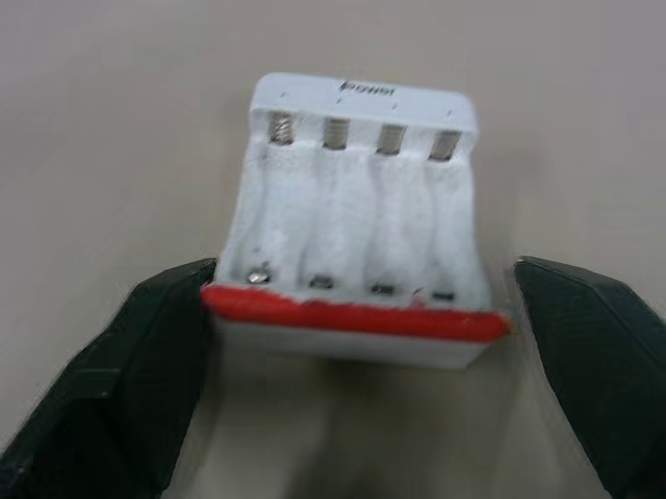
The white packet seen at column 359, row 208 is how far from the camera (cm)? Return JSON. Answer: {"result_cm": 9.5}
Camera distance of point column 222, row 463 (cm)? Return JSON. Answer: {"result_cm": 8.2}
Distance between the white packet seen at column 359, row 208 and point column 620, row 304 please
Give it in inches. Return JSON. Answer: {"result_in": 2.1}
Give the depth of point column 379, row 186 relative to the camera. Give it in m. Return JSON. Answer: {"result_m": 0.099}
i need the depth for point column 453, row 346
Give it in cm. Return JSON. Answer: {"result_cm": 8.1}
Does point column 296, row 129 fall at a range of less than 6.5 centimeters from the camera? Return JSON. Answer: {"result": false}
